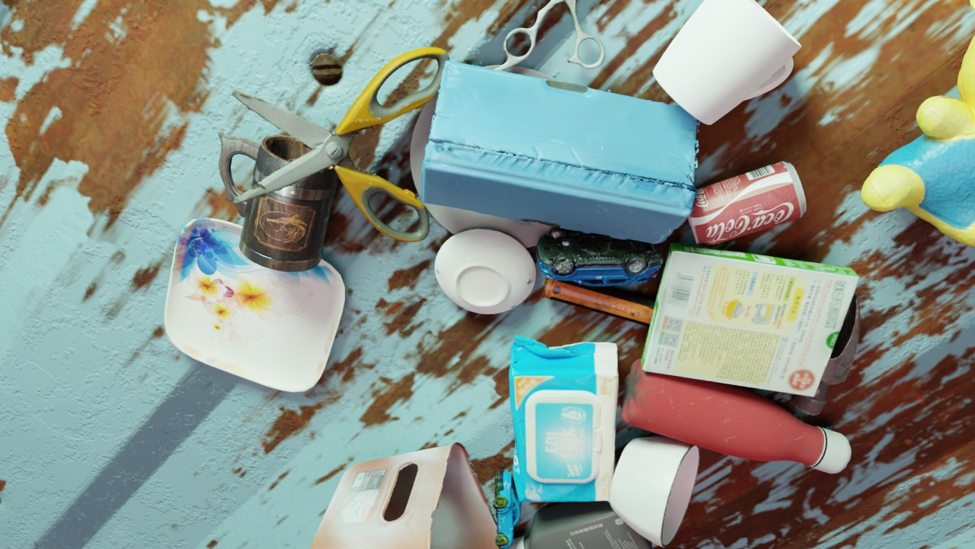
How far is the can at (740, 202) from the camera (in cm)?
63.3
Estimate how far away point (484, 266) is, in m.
0.690
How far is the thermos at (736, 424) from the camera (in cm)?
72.7
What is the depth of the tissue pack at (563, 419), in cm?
76.0
